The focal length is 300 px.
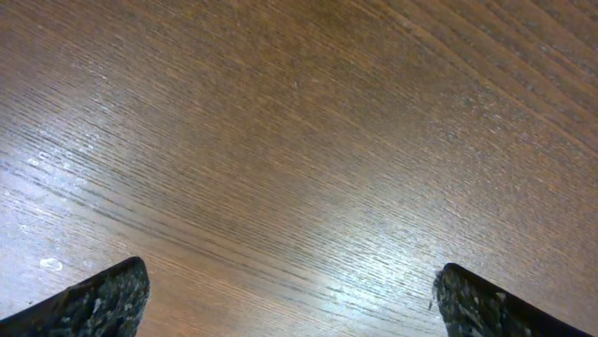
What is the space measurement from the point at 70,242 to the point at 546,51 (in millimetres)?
279

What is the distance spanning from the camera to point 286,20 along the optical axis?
132 millimetres

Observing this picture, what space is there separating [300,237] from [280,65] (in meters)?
0.098

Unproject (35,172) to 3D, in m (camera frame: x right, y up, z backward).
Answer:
(-0.149, -0.002, -0.169)

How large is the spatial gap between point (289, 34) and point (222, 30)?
30mm

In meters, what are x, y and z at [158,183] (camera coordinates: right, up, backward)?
(-0.079, -0.008, -0.169)

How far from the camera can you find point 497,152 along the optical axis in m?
0.155

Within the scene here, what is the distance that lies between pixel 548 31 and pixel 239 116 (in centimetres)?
14.3

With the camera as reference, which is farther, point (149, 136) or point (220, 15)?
point (149, 136)

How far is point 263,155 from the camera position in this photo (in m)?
0.160

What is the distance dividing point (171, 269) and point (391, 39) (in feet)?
0.607

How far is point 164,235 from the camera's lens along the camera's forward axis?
0.185 meters

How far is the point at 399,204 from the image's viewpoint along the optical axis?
0.170m

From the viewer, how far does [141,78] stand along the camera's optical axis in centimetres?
14.5

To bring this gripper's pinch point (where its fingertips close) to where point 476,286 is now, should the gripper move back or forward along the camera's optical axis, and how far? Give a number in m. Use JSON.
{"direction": "back", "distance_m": 0.017}

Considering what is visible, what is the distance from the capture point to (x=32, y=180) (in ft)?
0.562

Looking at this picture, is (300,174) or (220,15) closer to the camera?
(220,15)

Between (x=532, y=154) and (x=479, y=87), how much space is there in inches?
1.92

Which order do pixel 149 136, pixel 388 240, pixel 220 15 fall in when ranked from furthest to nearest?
pixel 388 240 → pixel 149 136 → pixel 220 15

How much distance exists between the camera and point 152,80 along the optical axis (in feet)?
0.476

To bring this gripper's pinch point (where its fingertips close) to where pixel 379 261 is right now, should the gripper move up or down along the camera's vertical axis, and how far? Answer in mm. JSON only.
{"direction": "down", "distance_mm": 23}

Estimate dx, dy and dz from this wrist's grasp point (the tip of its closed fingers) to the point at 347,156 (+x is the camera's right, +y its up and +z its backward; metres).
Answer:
(0.025, 0.040, -0.063)

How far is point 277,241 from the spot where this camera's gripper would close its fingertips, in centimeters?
9.0

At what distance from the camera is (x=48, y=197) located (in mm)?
176

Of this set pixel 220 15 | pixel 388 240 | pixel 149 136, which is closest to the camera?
pixel 220 15

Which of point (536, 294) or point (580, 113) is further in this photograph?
point (536, 294)

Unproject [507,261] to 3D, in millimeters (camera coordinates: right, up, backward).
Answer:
(128, -57, -185)
